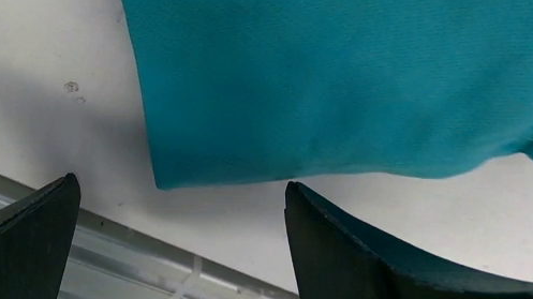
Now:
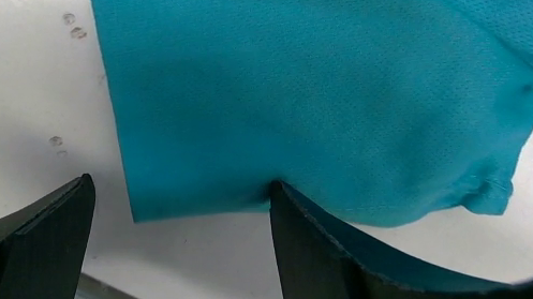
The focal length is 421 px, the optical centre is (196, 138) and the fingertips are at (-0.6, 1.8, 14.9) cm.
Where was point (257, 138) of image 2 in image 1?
[300, 83]
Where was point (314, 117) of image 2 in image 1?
[369, 60]
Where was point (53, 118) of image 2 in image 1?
[65, 61]
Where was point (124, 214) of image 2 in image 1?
[147, 170]
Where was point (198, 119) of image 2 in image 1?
[232, 61]
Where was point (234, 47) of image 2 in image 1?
out of view
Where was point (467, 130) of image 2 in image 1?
out of view
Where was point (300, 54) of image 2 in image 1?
out of view
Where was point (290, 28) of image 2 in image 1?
out of view
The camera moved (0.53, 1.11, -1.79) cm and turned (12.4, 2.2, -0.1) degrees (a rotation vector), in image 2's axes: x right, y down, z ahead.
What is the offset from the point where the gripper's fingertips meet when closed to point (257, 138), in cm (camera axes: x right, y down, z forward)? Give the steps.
In image 1: (300, 83)
Lens distortion: small
Corrected for the turn = (300, 83) rotated by (-12.4, -2.2, 0.1) degrees = (283, 175)
Disparity in y = 175 - 138 = 37 px
Pixels from centre = 175 - 138 = 37 px
Depth = (focal length * move down - pixels from centre * move ahead) / disparity = (421 * 1.11 - 37 * (-1.79)) / 37 = (467.31 - (-66.23)) / 37 = 533.54 / 37 = 14.4 cm
Right of the camera = (x - centre x) * depth / focal length = (257 - 196) * 14.4 / 421 = 2.1 cm
Down from the camera = (y - centre y) * depth / focal length = (138 - 138) * 14.4 / 421 = 0.0 cm
From the fingertips = (right, down, depth) - fingertips = (2.1, 0.0, 14.4) - (-0.6, 1.8, 14.9) = (2.7, -1.8, -0.5) cm
If I closed now, would that point be between the fingertips? maybe
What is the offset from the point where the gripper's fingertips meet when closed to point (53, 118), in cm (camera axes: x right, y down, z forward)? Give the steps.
In image 1: (65, 61)
Lens distortion: small
Corrected for the turn = (65, 61) rotated by (-12.4, -2.2, 0.1) degrees = (49, 152)
Disparity in y = 152 - 118 = 34 px
Pixels from centre = 152 - 138 = 14 px
Depth = (focal length * move down - pixels from centre * move ahead) / disparity = (421 * 1.11 - 14 * (-1.79)) / 34 = (467.31 - (-25.06)) / 34 = 492.37 / 34 = 14.5 cm
Right of the camera = (x - centre x) * depth / focal length = (53 - 196) * 14.5 / 421 = -4.9 cm
Down from the camera = (y - centre y) * depth / focal length = (118 - 138) * 14.5 / 421 = -0.7 cm
From the fingertips = (right, down, depth) - fingertips = (-4.9, -0.7, 14.5) - (-0.6, 1.8, 14.9) = (-4.3, -2.5, -0.4) cm
If I closed now, would that point be between the fingertips? no
